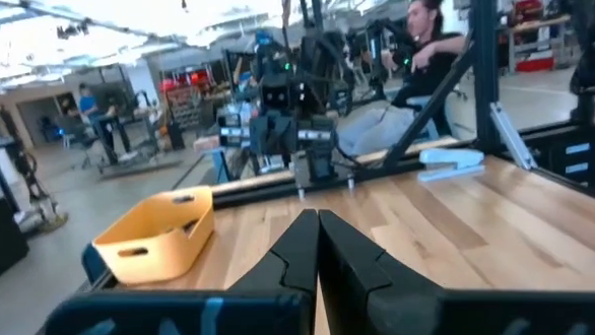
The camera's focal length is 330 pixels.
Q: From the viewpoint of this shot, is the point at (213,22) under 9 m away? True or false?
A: True.
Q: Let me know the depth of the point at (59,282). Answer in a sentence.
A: The photo places the point at (59,282) at a depth of 2.28 m.
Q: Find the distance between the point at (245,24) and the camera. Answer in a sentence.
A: From the viewpoint of this photo, the point at (245,24) is 4.90 m away.
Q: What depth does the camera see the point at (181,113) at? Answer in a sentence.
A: Relative to the camera, the point at (181,113) sits at a depth of 5.13 m.
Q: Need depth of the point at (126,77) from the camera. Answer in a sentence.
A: The range from the camera to the point at (126,77) is 4.86 m.
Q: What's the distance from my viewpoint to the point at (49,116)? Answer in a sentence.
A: The camera is separated from the point at (49,116) by 4.75 m.
